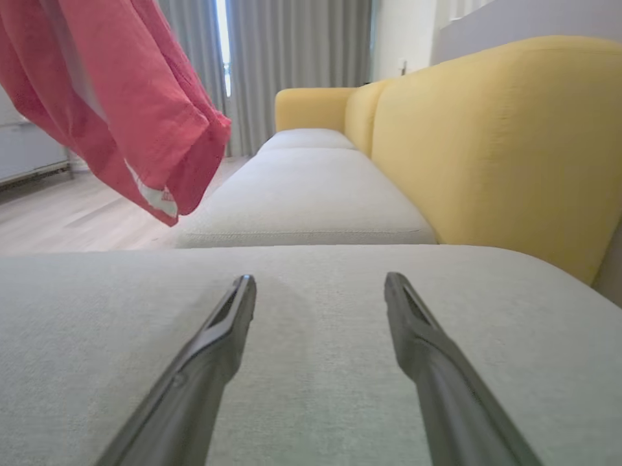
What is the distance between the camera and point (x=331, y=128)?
about 2.750 m
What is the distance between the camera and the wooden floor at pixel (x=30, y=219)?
about 1.793 m
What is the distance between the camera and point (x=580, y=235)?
about 0.578 m
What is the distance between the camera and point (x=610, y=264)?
about 0.604 m
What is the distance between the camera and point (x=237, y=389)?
about 0.223 m
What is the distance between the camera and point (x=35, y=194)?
about 2.304 m
